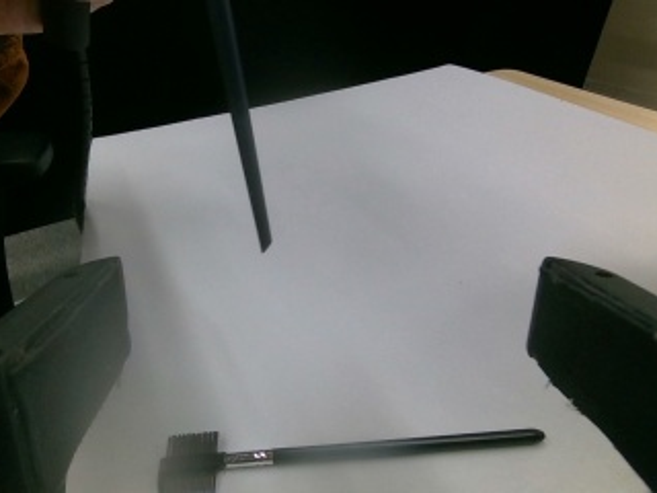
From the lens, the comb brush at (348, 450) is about 191mm away.
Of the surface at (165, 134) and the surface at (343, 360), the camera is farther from the surface at (165, 134).
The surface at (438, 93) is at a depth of 547mm.
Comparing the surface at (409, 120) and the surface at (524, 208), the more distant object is the surface at (409, 120).
